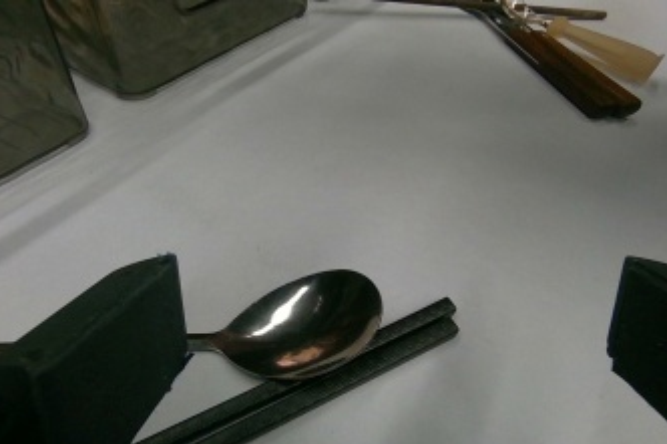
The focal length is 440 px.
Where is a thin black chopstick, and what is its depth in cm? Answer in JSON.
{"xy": [240, 418], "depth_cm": 12.5}
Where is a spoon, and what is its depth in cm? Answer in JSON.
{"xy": [308, 326], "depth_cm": 13.6}
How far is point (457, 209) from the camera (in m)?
0.197
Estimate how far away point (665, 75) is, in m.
0.320
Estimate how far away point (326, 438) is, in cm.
12.7
